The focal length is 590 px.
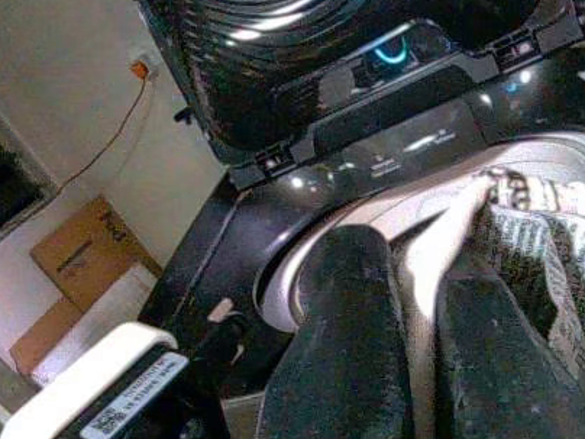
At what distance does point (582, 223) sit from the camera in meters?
0.101

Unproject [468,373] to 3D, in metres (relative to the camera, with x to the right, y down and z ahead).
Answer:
(0.019, 0.017, 0.063)

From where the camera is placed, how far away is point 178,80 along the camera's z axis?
2.546 feet

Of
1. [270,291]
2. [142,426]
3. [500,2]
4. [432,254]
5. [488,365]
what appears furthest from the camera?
[270,291]

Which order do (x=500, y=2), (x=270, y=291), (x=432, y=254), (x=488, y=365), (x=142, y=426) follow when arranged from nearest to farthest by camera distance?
1. (x=488, y=365)
2. (x=432, y=254)
3. (x=142, y=426)
4. (x=500, y=2)
5. (x=270, y=291)

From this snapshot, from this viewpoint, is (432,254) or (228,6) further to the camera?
(228,6)

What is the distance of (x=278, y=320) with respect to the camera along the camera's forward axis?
667 mm

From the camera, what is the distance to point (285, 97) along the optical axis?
0.757m

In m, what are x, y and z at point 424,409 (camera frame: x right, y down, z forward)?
(0.016, 0.023, 0.069)

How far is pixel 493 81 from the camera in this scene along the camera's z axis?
67.2 centimetres

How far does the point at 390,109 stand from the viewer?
28.87 inches

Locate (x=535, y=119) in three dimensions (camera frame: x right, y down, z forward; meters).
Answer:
(0.289, -0.120, 0.669)

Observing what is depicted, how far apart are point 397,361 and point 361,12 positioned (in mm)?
667

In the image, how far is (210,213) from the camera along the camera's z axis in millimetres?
816

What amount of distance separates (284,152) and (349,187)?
0.101 m

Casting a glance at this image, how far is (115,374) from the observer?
5.81 inches

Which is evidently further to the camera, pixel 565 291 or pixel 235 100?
pixel 235 100

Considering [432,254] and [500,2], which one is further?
[500,2]

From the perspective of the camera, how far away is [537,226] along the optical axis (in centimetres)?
9.7

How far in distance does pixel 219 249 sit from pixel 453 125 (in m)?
0.336

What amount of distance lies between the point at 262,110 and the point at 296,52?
90mm

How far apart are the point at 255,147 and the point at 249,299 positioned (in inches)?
8.44

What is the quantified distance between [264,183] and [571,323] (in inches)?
29.01
